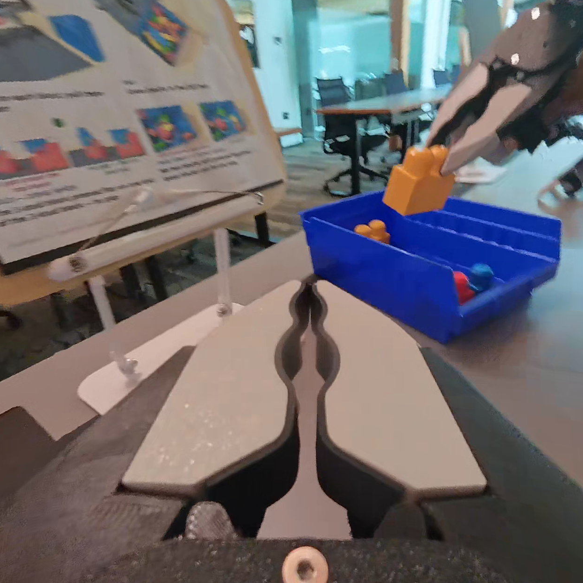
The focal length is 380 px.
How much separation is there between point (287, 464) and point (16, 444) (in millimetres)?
401

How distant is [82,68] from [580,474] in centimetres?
49.9

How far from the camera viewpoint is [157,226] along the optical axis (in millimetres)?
349

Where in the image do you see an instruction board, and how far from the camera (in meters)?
[48,59], 0.302 meters

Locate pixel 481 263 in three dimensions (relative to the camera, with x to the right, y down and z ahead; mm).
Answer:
(288, -40, 553)

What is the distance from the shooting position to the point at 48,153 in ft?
0.971

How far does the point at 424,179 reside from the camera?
359 mm

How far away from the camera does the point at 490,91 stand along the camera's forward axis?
1.163 feet

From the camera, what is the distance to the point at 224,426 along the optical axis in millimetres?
73

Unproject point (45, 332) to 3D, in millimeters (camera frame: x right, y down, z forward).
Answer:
(-1213, 218, 1936)

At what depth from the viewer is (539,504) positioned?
0.057m

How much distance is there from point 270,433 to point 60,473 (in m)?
0.036

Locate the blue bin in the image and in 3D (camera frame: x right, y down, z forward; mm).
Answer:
(397, 282), at (129, -8, 445)

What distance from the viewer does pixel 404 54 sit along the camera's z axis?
5062 mm

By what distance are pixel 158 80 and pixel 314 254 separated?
1.021 feet

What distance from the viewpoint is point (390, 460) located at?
6.5 cm
